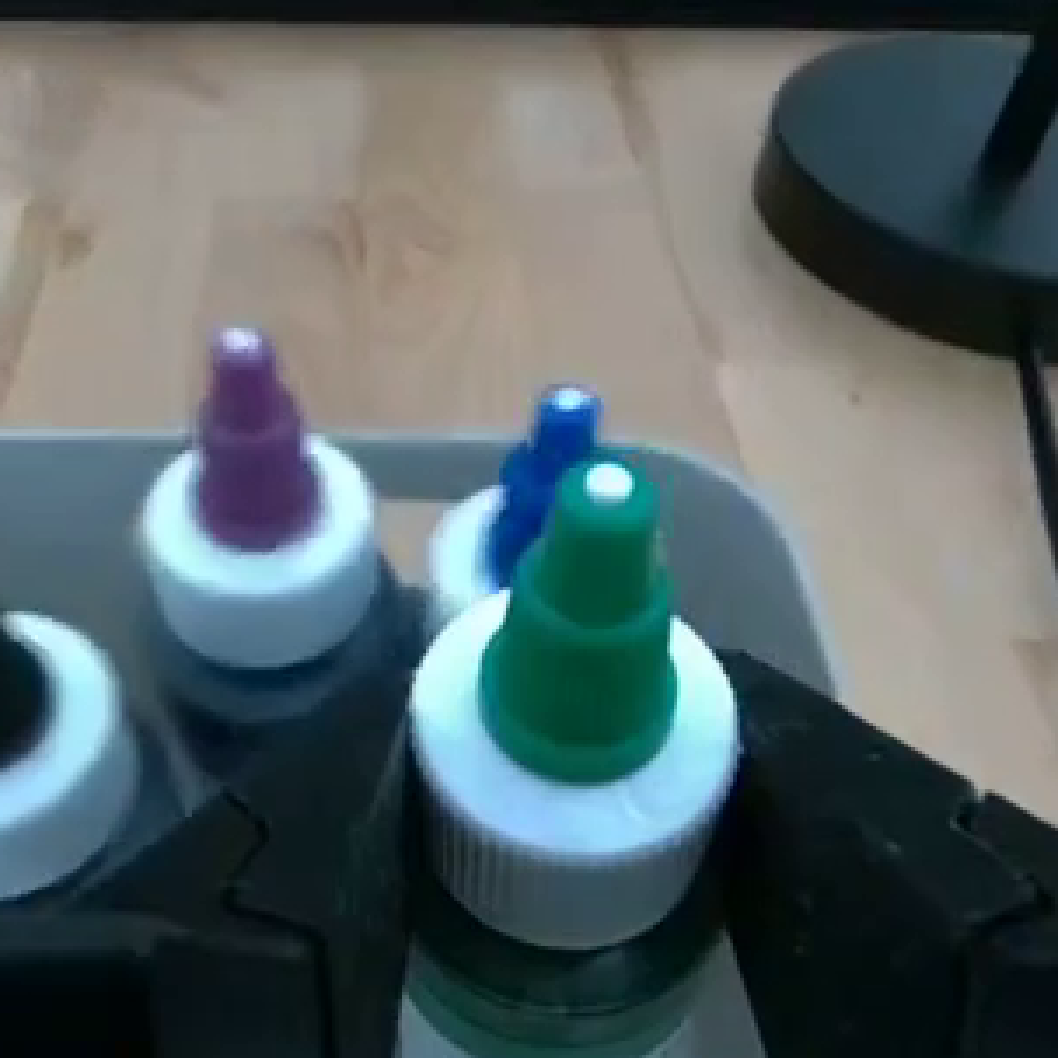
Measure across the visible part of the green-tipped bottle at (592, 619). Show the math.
Real size: about 1.2 cm
Edges: (504, 619), (672, 619)
Size in pixels = 672 - 504 = 168 px
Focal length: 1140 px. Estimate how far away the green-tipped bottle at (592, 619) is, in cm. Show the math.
Distance from the camera = focal length * real size / size in pixels = 1140 * 1.2 / 168 = 8.1 cm
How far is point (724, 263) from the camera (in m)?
0.346
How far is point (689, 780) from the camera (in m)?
0.085
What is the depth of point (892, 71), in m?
0.384
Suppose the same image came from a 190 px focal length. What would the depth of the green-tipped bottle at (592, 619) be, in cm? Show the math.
Distance from the camera = focal length * real size / size in pixels = 190 * 1.2 / 168 = 1.4 cm
